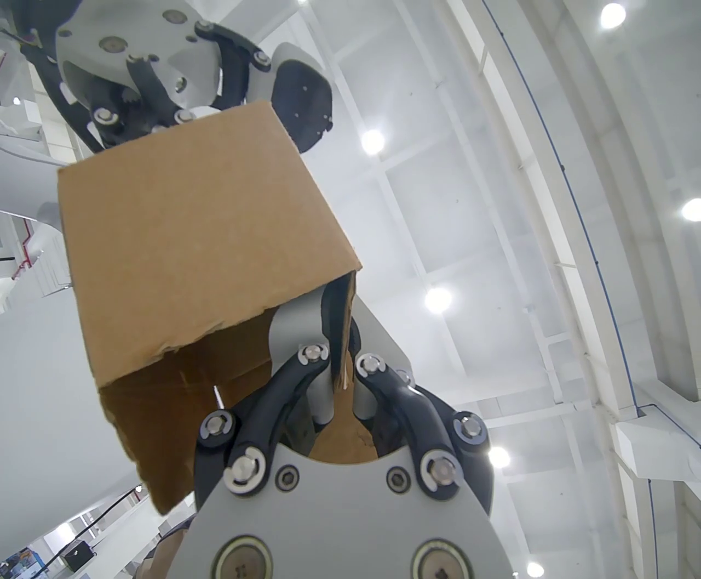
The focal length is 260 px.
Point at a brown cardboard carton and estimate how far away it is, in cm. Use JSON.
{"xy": [200, 226], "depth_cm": 9.7}
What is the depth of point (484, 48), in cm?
364.1
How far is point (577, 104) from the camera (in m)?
3.508
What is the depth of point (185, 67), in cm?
12.8
